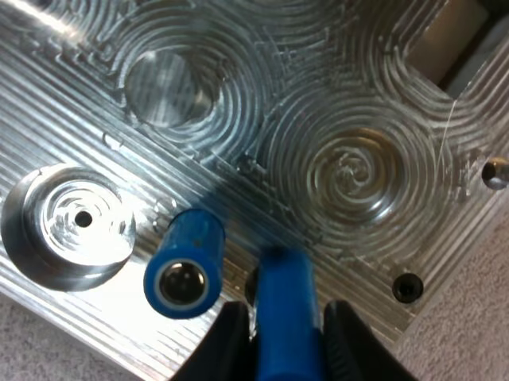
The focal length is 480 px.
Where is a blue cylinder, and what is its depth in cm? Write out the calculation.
Location: (183, 282)
Edges: (150, 261), (222, 266)
Size in pixels = √((222 - 150)² + (266 - 261)²) = 72 px
Real size ≈ 1.7 cm
Distance from the camera = focal length · real size / size in pixels = 480 · 1.7 / 72 = 11.3 cm
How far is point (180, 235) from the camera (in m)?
0.12
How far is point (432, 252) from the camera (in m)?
0.16
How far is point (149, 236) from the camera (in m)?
0.16
